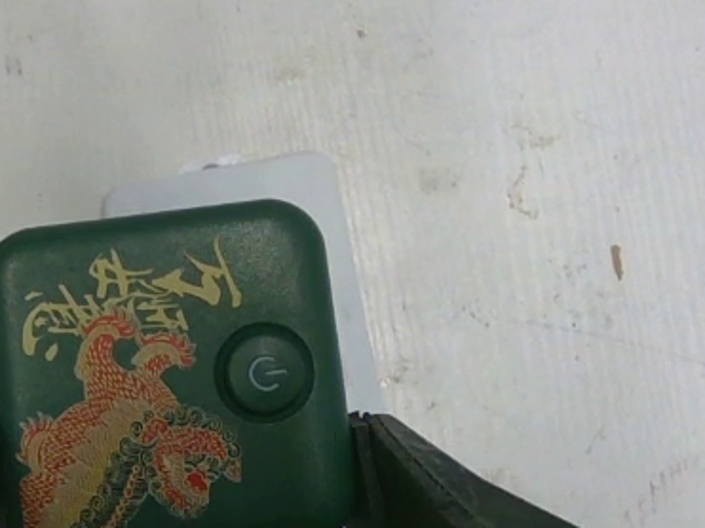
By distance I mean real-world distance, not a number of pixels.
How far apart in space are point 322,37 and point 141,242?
0.678 ft

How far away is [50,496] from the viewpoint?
120 mm

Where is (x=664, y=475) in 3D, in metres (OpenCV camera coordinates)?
(0.105, 0.073, 0.303)

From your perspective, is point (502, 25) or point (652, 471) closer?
point (652, 471)

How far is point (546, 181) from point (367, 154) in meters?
0.065

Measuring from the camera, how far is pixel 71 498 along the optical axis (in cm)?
12.0

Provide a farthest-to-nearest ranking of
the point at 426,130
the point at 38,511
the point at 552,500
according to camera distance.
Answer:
the point at 426,130, the point at 552,500, the point at 38,511

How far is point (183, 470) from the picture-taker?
0.408ft

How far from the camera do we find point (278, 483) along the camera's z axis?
4.99 inches

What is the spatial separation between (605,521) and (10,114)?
0.258 m

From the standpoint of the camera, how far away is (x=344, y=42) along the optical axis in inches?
12.59

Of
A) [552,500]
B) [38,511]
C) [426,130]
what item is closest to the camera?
[38,511]

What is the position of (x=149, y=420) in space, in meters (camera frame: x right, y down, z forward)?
(-0.032, 0.024, 0.125)

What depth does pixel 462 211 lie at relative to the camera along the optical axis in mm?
312

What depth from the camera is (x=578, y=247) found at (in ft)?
1.034

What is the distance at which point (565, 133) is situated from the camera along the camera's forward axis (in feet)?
1.061

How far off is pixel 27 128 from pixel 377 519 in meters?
0.231

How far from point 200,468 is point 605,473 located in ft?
0.690

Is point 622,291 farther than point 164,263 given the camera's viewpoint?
Yes

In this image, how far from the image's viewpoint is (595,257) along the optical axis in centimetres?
31.5

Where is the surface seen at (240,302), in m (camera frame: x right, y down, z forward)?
(-0.018, 0.006, 0.131)

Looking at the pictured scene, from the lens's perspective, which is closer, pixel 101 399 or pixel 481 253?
pixel 101 399

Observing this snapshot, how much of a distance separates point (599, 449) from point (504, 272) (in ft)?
0.227
